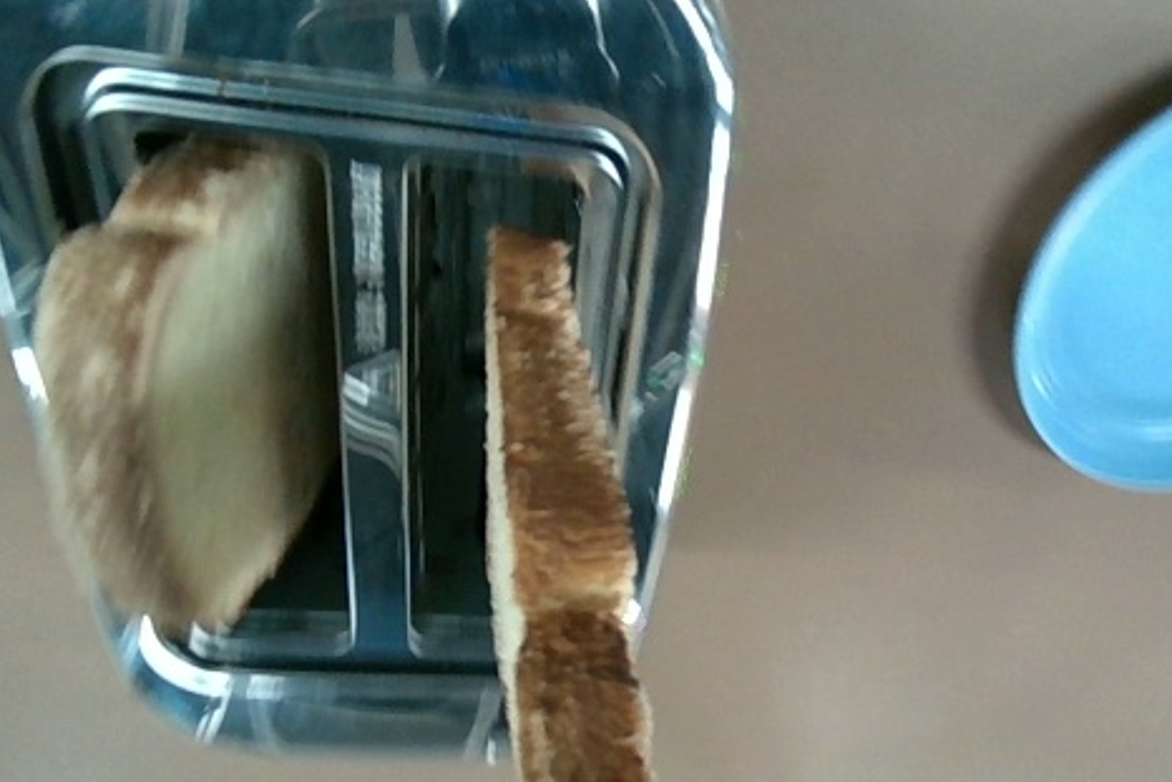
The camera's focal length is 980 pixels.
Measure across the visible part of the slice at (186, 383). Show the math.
Actual size ≈ 10.0 cm
Endpoints: (171, 148), (203, 625)
Size in the image = sqrt((203 - 171)^2 + (625 - 148)^2) = 478 px
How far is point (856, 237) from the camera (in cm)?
40.4
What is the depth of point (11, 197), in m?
0.188
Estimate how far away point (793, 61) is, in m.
0.359
